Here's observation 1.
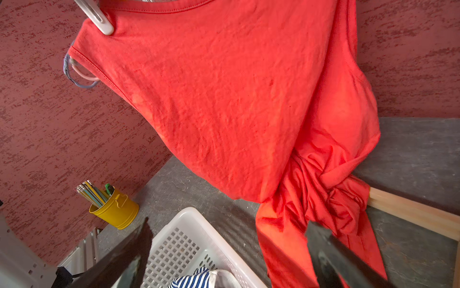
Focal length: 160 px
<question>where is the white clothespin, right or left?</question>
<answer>Left</answer>
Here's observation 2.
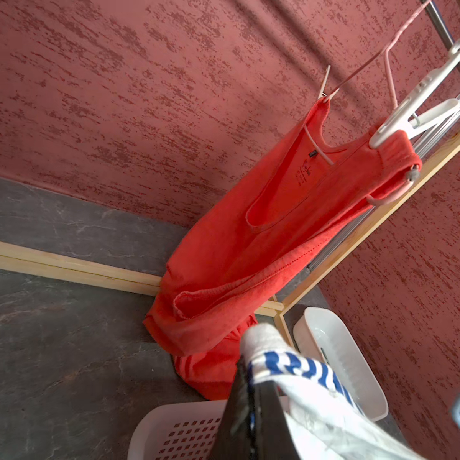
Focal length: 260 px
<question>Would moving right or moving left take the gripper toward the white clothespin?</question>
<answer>Right</answer>
